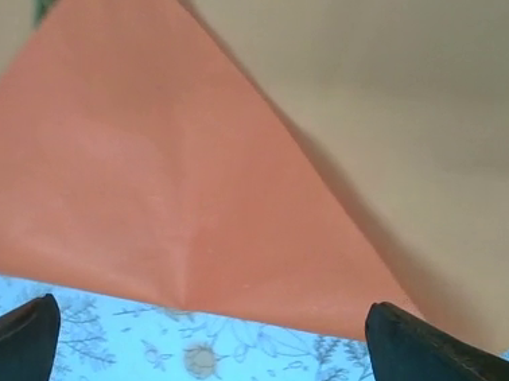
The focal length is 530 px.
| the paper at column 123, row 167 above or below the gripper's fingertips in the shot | Above |
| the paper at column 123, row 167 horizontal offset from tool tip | Left 0.045 m |
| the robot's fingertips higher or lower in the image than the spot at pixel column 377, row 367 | Higher |
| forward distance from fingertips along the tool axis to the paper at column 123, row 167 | 0.117 m |
